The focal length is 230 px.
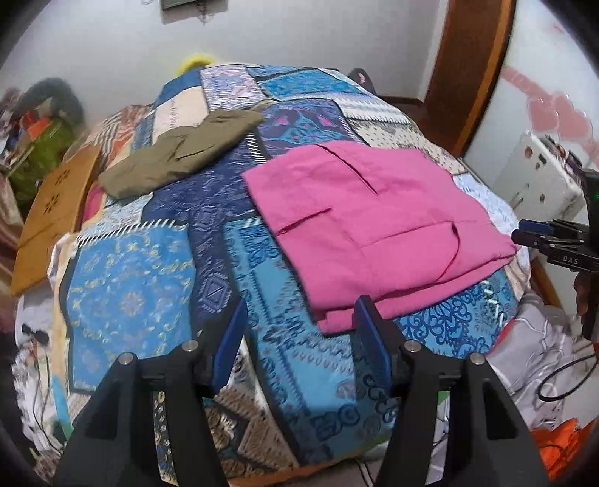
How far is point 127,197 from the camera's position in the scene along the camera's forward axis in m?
0.320

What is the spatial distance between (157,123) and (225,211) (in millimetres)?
504

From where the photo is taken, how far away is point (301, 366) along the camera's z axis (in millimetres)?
126

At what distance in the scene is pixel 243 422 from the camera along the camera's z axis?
0.110 metres

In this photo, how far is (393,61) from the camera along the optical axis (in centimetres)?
147.7

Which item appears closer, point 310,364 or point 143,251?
point 310,364

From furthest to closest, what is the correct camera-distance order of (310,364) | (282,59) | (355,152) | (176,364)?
(282,59), (355,152), (310,364), (176,364)

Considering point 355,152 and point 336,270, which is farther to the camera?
point 355,152

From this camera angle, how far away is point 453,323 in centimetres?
13.0

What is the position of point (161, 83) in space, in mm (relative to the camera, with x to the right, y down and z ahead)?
(-907, -1050, 1051)

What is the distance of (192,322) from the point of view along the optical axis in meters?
0.175

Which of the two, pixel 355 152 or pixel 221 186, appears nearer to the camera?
pixel 355 152

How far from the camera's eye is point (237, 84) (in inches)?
22.40

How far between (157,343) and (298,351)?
0.497ft

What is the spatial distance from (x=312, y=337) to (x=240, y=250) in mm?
101

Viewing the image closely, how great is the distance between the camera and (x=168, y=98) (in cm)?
56.3

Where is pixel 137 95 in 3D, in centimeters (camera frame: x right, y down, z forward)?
(-107.9, -98.2, 102.1)

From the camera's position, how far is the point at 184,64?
40.06 inches

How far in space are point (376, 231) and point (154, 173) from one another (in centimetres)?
37.3

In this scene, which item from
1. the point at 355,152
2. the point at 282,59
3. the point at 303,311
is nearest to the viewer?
the point at 303,311

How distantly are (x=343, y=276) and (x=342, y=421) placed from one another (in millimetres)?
89

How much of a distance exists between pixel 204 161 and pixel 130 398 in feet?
1.271

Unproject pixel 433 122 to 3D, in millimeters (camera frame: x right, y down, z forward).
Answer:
(1281, -1159, 1732)
